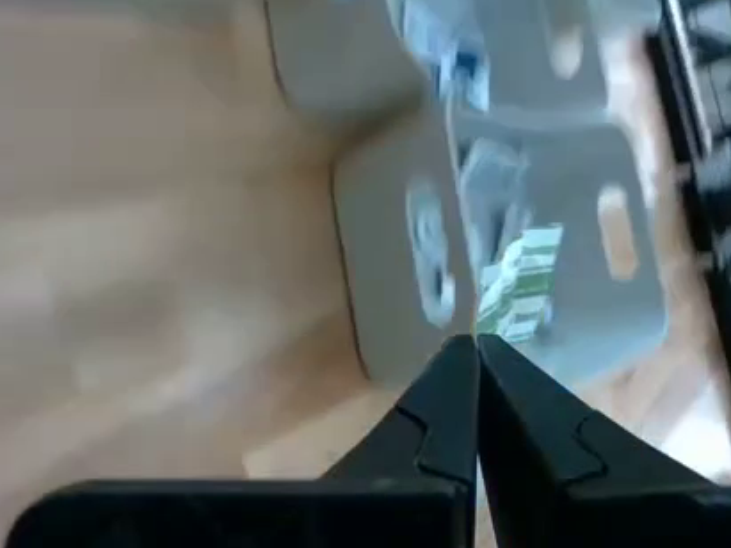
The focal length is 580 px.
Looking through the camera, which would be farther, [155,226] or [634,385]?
[634,385]

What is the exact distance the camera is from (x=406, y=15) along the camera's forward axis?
1.091ft

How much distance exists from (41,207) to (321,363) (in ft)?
0.407

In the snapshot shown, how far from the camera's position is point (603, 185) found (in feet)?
1.189

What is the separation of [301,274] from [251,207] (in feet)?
0.121

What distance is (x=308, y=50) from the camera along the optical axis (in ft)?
0.859

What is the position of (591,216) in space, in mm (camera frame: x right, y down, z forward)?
(150, -38, 370)

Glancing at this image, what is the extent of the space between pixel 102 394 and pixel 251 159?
0.112m

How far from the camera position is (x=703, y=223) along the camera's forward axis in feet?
2.135

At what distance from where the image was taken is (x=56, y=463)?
188 mm

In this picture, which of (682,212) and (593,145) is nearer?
(593,145)

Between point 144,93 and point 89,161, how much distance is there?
0.036 m

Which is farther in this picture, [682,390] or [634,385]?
[682,390]

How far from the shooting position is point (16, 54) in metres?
0.199

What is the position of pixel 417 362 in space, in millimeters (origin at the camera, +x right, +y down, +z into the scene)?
(23, 39, 254)

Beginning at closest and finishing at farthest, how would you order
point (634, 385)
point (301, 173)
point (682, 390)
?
point (301, 173) → point (634, 385) → point (682, 390)

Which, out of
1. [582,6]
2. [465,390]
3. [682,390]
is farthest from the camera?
[682,390]

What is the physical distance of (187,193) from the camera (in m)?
0.232

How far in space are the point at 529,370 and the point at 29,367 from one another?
6.51 inches

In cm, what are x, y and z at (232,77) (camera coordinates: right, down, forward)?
(-5.7, -8.5, 25.4)

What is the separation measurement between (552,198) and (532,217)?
2.0 centimetres

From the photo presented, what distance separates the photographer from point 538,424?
68 millimetres

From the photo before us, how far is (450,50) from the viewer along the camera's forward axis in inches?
13.13
